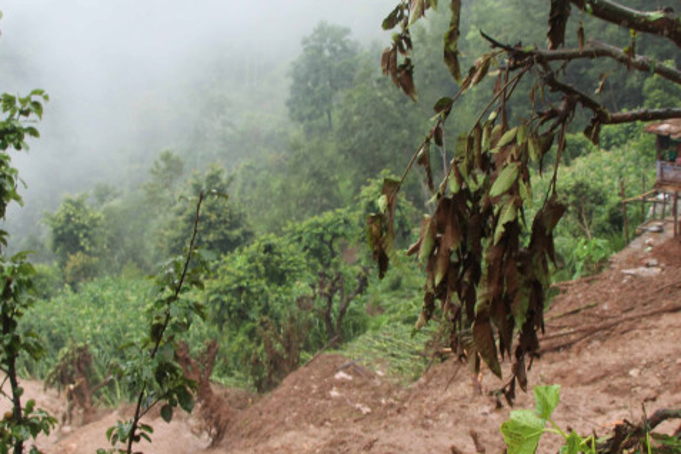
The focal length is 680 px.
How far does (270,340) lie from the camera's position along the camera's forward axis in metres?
8.30

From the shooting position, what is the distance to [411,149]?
20789mm

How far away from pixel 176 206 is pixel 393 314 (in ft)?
38.6

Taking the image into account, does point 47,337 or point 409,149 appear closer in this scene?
point 47,337

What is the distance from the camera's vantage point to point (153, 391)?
7.28 feet

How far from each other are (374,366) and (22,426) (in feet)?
16.7

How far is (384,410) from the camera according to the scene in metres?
5.87

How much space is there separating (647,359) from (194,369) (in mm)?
3820

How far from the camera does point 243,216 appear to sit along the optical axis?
1742cm

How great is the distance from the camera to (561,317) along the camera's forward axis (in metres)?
6.88

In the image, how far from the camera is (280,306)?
931 cm

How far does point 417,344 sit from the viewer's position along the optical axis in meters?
7.41

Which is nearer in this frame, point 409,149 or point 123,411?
point 123,411

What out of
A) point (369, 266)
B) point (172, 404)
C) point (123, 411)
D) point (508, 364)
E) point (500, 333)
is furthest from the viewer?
point (369, 266)

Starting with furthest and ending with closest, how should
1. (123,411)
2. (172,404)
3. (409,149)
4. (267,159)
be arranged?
(267,159)
(409,149)
(123,411)
(172,404)

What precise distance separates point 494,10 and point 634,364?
25.8 m

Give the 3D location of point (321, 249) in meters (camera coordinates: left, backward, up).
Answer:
(0.27, -9.80, -0.31)

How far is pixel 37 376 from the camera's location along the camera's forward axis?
9.67 meters

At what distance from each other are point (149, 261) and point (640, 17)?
24.0m

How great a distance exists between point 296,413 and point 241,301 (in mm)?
3059

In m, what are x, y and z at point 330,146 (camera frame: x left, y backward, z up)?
(0.33, -21.92, 2.64)

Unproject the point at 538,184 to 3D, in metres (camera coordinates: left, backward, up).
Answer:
(-3.90, -13.34, 0.84)

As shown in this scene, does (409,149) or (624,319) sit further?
(409,149)
